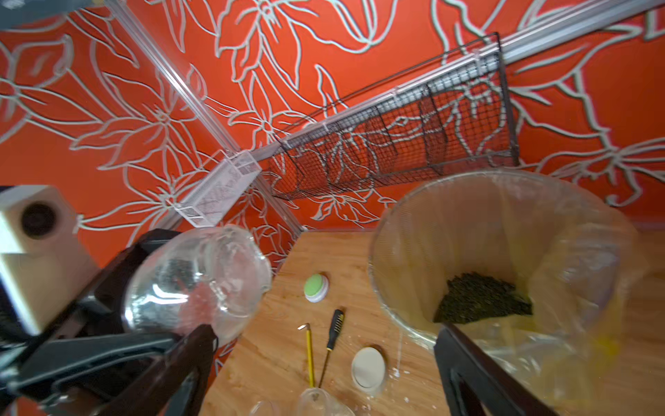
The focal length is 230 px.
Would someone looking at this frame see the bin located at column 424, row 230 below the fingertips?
no

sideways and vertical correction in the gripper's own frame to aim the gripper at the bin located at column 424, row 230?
7.3 inches right, 6.0 inches down

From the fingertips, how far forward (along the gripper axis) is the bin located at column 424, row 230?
12.2 inches

